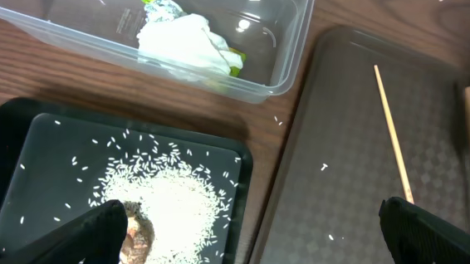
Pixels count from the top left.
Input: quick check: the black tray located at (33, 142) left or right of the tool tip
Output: Left, no doubt.
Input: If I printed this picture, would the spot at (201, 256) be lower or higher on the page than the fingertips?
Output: The spot at (201, 256) is lower in the picture.
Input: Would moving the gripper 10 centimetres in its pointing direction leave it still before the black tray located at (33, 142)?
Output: Yes
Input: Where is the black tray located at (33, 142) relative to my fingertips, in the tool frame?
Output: Go 25.4 centimetres to the left, 8.9 centimetres down and 19.2 centimetres forward.
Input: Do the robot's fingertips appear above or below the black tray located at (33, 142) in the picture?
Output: In the picture, the robot's fingertips are below the black tray located at (33, 142).
